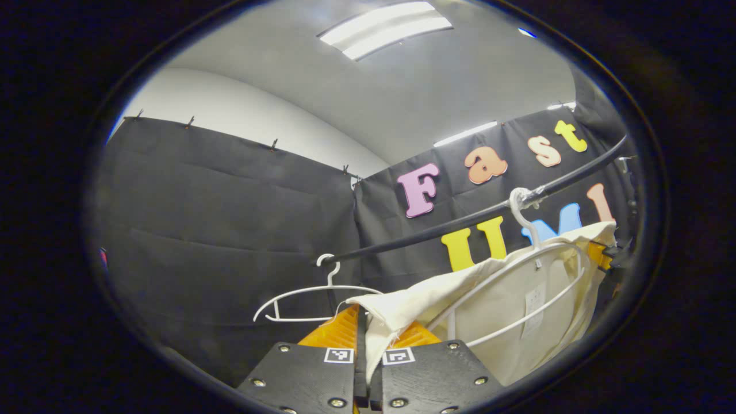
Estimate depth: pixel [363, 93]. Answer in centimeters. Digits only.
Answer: 171.6
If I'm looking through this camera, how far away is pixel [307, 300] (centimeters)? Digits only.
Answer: 80.0
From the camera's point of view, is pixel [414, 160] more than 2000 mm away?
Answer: No
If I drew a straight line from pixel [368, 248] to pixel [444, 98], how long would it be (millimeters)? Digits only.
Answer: 2328
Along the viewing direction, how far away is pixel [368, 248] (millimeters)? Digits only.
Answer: 368
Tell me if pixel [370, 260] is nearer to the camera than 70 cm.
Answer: No
